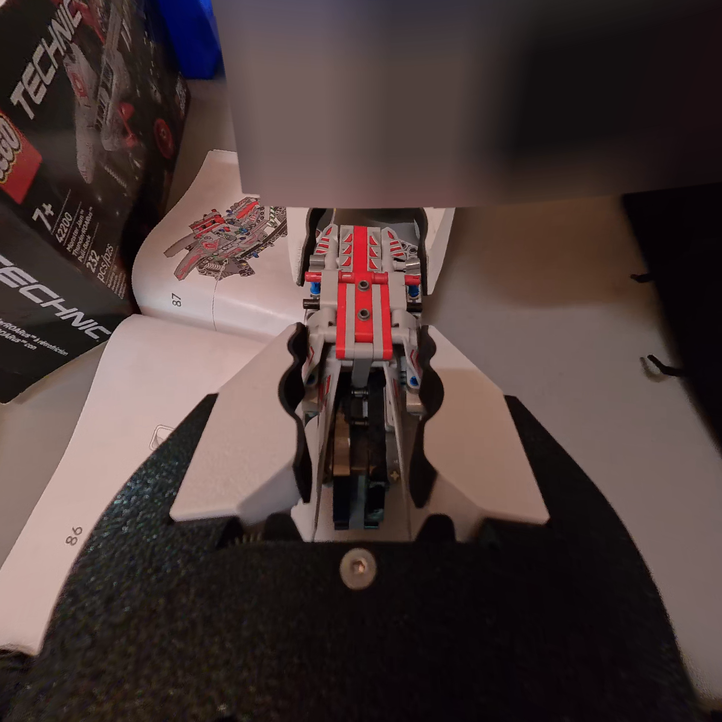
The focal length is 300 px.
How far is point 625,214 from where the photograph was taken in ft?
0.940

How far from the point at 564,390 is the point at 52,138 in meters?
0.336

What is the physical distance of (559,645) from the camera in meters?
0.042

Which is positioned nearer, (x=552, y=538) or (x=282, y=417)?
(x=552, y=538)

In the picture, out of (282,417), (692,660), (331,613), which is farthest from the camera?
(692,660)

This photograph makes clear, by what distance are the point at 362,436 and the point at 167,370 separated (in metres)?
0.153

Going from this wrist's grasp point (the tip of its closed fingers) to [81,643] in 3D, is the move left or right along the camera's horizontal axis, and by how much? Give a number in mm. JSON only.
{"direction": "left", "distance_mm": 41}

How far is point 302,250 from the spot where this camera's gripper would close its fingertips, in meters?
0.061

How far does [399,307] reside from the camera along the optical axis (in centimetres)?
14.0

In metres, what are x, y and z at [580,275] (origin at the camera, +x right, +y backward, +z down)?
(0.188, -0.260, -0.073)

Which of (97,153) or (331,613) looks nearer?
(331,613)

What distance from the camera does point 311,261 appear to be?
16.5 cm

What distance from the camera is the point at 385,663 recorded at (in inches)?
1.60

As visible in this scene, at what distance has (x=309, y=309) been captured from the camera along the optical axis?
144 mm

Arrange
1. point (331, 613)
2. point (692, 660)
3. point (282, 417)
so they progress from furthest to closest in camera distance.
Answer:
point (692, 660) > point (282, 417) > point (331, 613)

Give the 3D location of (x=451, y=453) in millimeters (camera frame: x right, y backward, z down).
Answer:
(22, -75, 23)

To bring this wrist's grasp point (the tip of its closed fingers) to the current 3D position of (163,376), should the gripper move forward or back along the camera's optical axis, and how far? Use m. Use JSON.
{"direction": "forward", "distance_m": 0.055}

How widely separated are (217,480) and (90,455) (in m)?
0.189

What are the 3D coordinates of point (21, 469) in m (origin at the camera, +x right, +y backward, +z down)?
(-0.211, -0.188, 0.067)

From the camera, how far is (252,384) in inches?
3.81

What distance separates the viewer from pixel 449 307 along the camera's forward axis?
244 millimetres

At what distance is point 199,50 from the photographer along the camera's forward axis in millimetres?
298

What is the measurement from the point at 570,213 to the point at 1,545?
0.484 meters

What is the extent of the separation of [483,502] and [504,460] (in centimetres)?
1.4

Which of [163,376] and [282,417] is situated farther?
[163,376]

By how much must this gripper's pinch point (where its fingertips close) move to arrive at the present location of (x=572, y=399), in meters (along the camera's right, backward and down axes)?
(0.155, -0.069, 0.043)

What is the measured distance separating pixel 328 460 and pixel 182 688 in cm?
9.9
